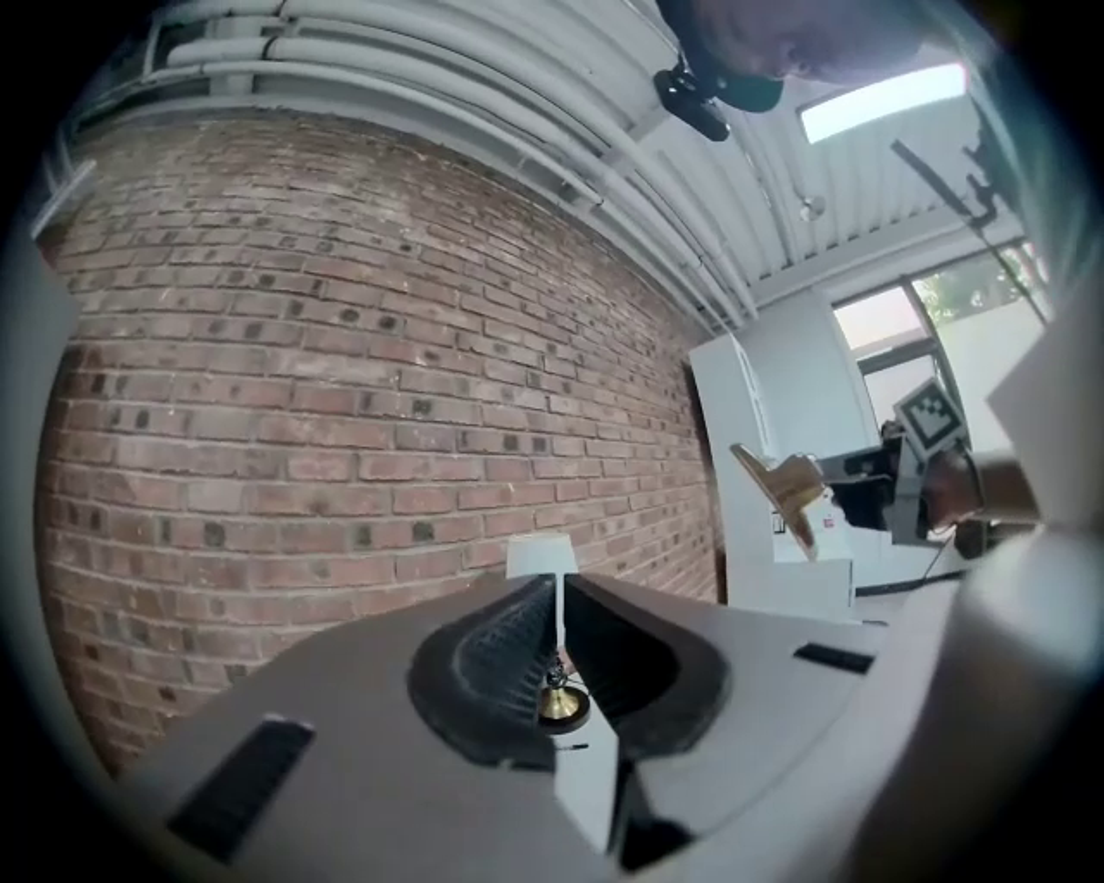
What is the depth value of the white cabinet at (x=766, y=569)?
Roughly 94.8 cm from the viewpoint.
